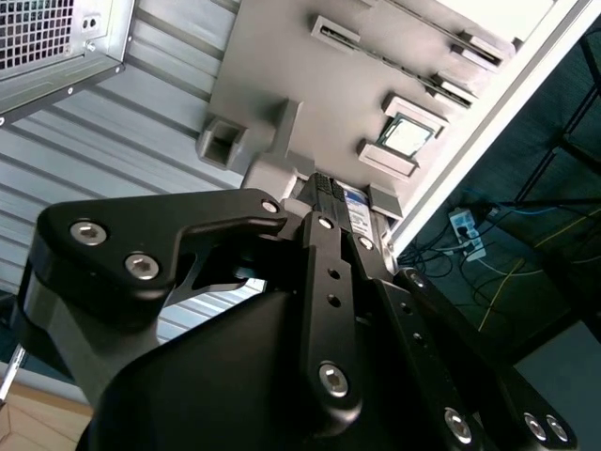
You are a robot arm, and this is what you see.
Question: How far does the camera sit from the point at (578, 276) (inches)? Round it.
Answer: 54 inches.

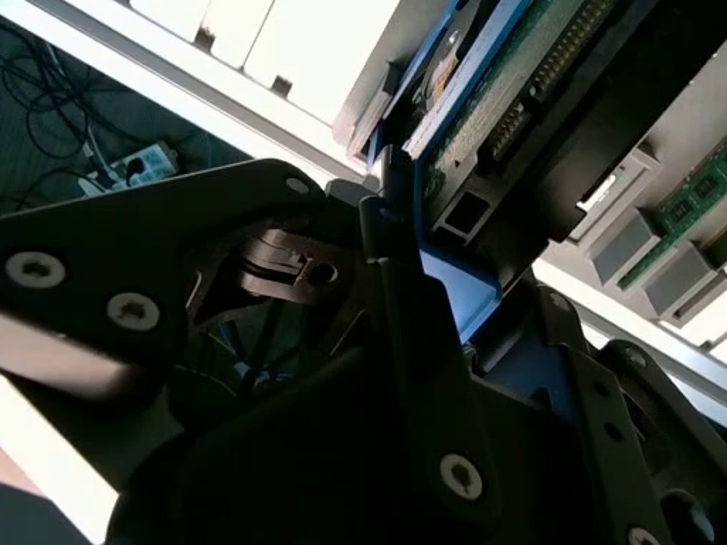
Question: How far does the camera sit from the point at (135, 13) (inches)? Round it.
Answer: 10 inches.

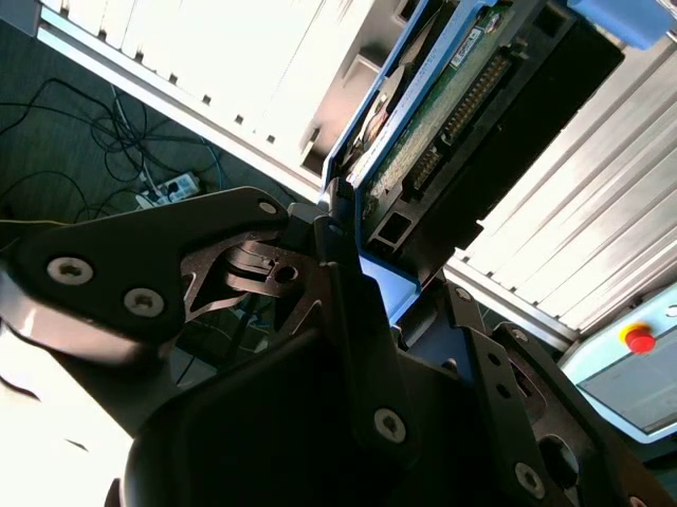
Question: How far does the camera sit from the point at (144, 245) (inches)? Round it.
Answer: 3 inches.

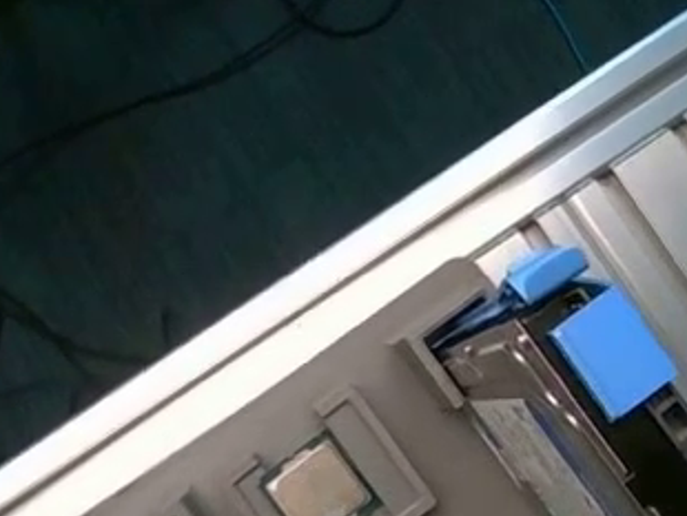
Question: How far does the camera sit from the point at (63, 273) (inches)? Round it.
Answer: 46 inches.

